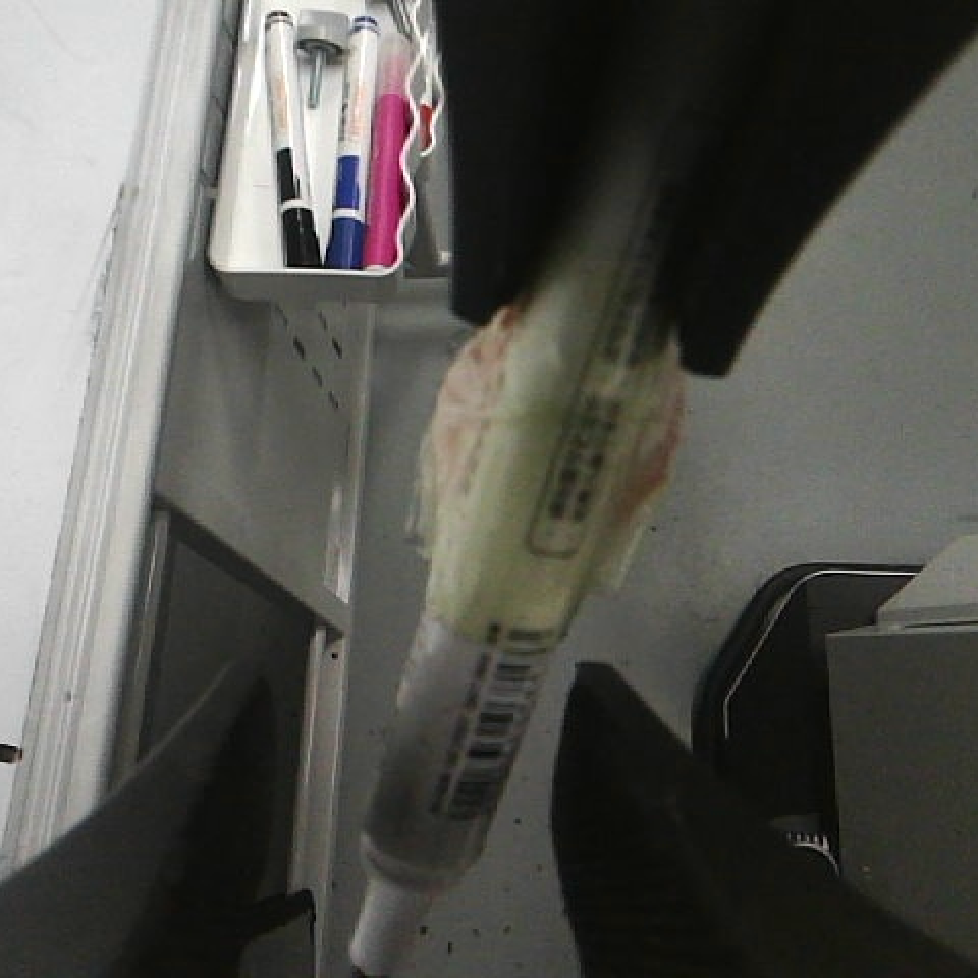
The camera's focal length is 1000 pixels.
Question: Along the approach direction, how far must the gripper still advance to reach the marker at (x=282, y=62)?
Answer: 41.3 cm

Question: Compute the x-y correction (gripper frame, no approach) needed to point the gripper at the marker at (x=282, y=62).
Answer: 5.8 cm to the left, 7.5 cm up

